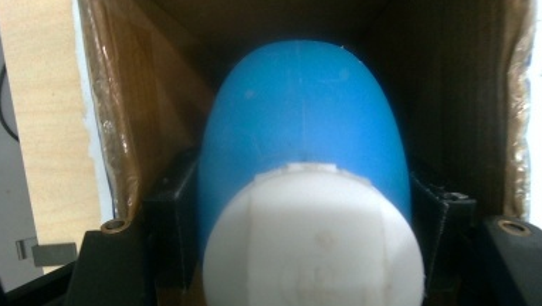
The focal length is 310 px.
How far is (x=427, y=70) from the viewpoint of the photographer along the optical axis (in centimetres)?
10.5

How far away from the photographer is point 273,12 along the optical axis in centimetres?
12.6

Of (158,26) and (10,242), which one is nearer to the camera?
(158,26)

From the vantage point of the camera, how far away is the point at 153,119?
99mm

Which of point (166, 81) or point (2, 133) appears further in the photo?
point (2, 133)

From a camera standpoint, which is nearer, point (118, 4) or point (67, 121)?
point (118, 4)

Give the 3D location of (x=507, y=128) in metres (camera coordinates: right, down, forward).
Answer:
(0.055, -0.006, 0.072)

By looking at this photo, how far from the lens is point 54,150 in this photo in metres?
0.28

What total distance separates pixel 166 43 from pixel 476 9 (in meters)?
0.10

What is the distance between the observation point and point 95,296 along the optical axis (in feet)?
0.17

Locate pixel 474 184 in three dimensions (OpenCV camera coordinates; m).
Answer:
(0.048, 0.008, 0.073)

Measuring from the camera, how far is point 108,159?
0.264 feet

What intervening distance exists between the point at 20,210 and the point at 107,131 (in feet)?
4.13

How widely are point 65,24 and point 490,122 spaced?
317 mm

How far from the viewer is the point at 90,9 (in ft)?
0.24

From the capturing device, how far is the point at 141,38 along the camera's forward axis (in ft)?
0.31

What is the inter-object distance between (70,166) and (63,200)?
0.111 feet

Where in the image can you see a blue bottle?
(302, 129)

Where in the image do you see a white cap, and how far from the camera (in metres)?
(312, 248), 0.057 metres
